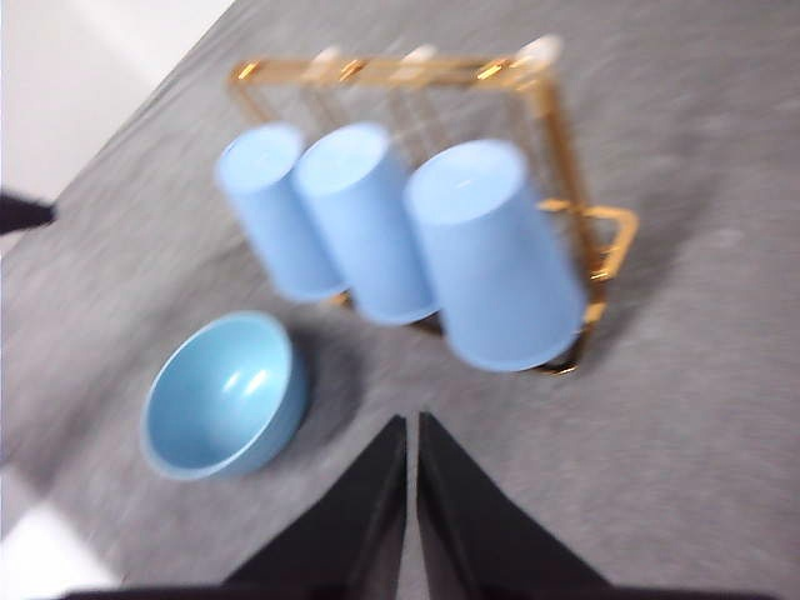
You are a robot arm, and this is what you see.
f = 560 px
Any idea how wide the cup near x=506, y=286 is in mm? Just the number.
66
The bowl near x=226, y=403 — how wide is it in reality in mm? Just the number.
118
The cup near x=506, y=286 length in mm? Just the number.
124
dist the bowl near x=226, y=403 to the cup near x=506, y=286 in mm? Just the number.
256
